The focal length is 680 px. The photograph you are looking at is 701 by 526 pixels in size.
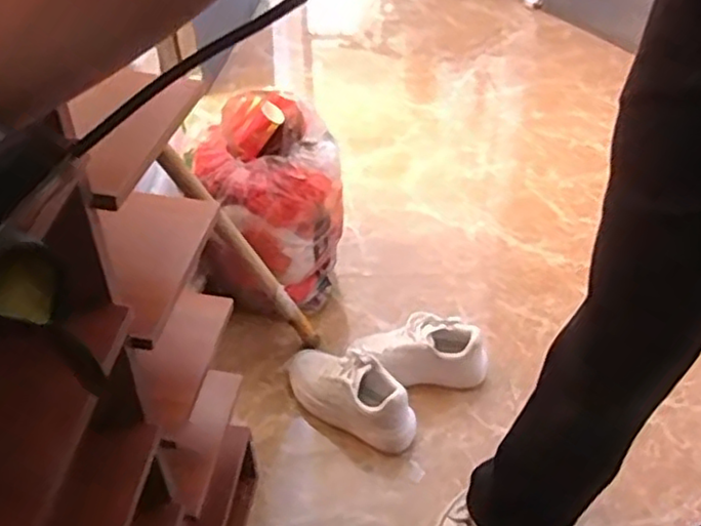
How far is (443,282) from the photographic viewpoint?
1.290 meters

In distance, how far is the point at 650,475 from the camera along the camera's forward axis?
1.011m

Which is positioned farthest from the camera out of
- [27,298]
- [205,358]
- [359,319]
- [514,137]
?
[514,137]

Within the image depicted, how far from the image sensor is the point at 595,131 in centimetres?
166.0

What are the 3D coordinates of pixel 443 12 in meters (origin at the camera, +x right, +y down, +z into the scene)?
(0.341, -0.920, 2.483)

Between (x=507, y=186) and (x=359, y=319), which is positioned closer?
(x=359, y=319)

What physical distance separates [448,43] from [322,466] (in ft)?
5.746

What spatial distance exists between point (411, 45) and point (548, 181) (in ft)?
3.514

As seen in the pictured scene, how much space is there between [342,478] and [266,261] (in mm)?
353

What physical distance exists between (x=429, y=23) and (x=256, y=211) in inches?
65.36

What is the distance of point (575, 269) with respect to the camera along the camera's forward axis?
1.290m

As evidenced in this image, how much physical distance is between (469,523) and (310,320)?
0.462 metres

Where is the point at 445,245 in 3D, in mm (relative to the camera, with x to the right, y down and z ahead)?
(198, -36, 1414)

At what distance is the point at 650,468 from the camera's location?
1.020 meters

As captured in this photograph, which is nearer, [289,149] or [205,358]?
[205,358]

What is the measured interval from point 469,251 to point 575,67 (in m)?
0.874

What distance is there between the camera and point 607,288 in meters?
0.566

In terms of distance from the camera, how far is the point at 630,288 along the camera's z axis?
56.0cm

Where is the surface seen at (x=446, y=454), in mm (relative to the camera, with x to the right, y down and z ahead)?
(146, 291, 1028)

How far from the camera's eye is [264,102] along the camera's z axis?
107.4 cm

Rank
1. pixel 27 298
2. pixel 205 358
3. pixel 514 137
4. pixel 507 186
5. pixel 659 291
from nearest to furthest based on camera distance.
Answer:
pixel 27 298 → pixel 659 291 → pixel 205 358 → pixel 507 186 → pixel 514 137

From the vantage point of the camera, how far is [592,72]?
74.99 inches
